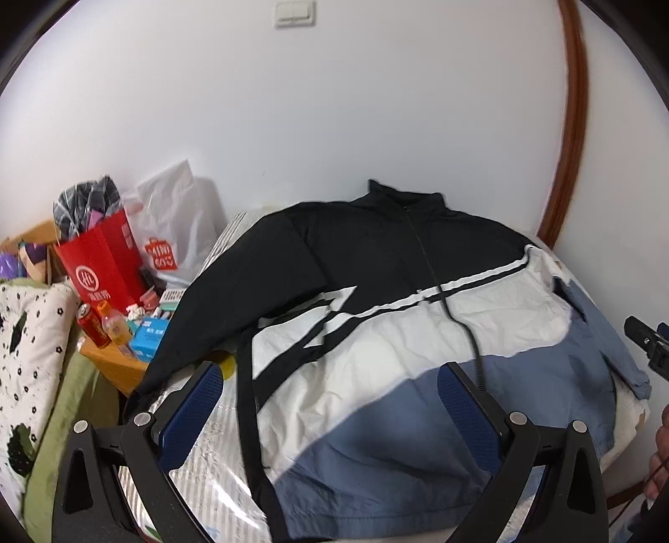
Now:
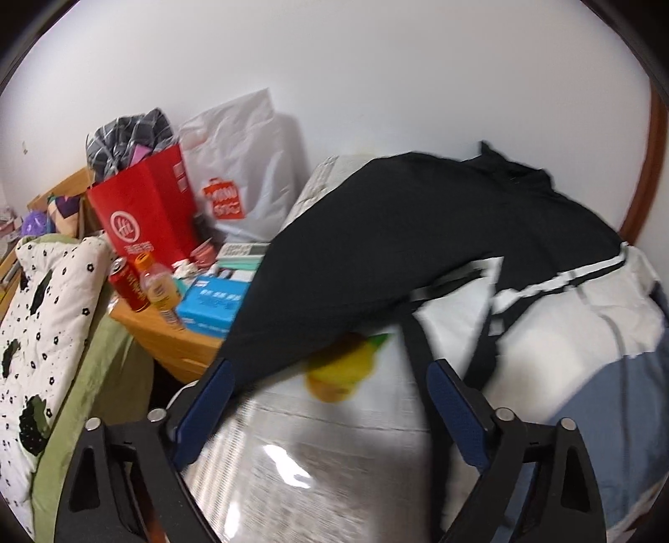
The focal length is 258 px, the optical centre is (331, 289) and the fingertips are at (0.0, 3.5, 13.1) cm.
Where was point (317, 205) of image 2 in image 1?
[215, 261]
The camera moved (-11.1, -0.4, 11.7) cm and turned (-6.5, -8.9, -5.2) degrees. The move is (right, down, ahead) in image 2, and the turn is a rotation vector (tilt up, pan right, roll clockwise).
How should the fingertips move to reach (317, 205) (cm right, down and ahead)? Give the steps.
In image 1: (215, 261)
Lens distortion: too large to triangulate
Depth by eye ~ 31.5 cm
Right of the camera ~ -1.7 cm
Down from the camera ~ -10.6 cm
From the fingertips = (right, down, depth) - fingertips = (-1.7, -10.6, 31.5) - (0.0, 3.5, 13.1) = (-1.7, -14.1, 18.4) cm
Between the fingers? no
